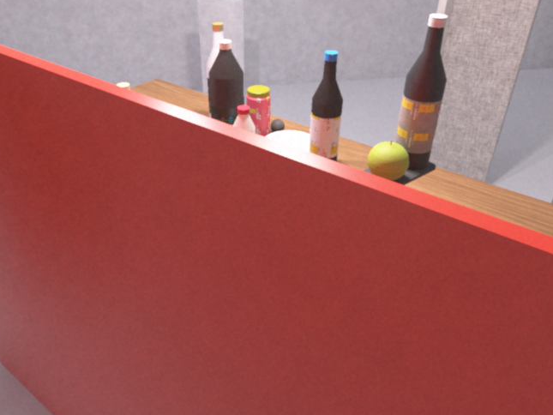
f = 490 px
Could you check which is nearer to the camera, the bottle @ (423, 98) or the jar @ (260, 108)?
[A] the jar [B] the bottle
[B]
How far is the bottle @ (423, 98) from point (423, 166)?
[A] 156 millimetres [B] 329 millimetres [C] 74 millimetres
[A]
point (544, 317) further than 300 millimetres from cam
[A] Yes [B] No
[A]
How far into the scene is point (227, 249), counting from the camera?
[A] 869 millimetres [B] 1349 millimetres [C] 560 millimetres [D] 361 millimetres
[C]
As seen in the photo, which lies farther from the camera: point (432, 181) or point (406, 105)?
[A] point (406, 105) [B] point (432, 181)
[B]
If you measured straight from point (227, 249) to the jar @ (260, 108) with a ruler, what would you get?
[A] 1291 millimetres [B] 861 millimetres
[B]
